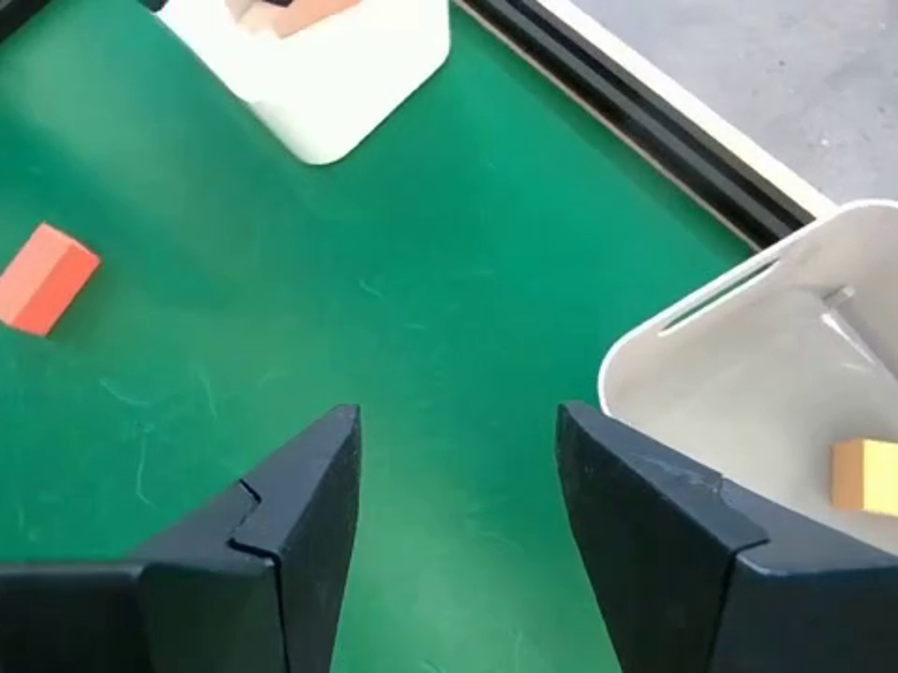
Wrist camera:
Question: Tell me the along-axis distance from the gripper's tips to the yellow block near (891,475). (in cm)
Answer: 11.3

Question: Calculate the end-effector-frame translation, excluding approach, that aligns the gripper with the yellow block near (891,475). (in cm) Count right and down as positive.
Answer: [18.2, 8.4]

